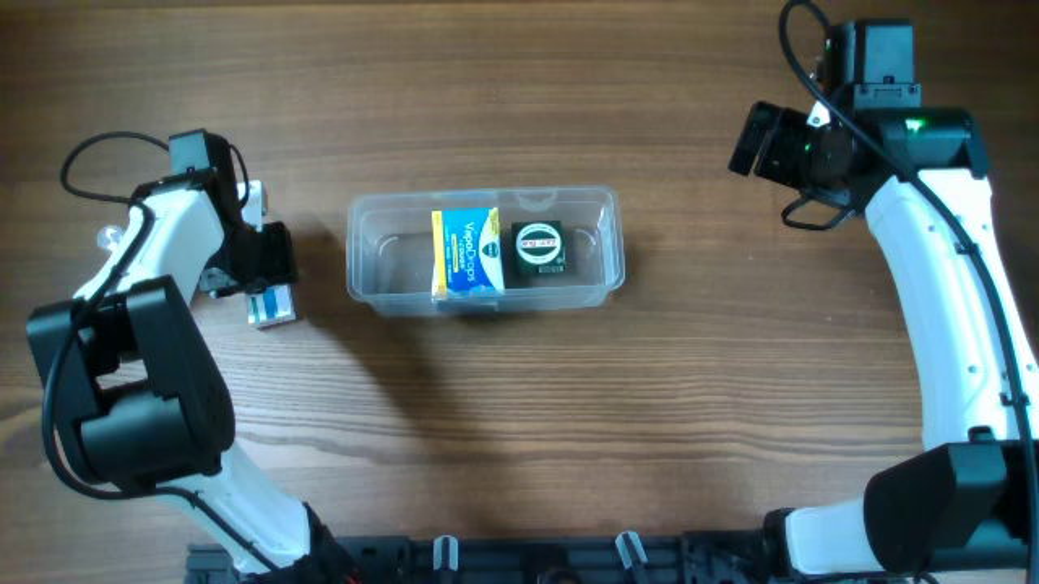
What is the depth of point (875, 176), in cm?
50.2
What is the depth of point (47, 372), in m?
0.466
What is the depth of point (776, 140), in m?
0.675
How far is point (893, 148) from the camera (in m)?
0.489
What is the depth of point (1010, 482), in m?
0.460
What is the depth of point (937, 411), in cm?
44.4
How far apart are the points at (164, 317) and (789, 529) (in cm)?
55.3
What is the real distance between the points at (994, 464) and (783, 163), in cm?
35.0
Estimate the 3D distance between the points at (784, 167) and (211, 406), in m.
0.520
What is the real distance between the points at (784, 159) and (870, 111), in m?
0.170
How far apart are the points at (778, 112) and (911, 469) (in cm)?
36.4
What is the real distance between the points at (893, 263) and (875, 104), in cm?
13.0
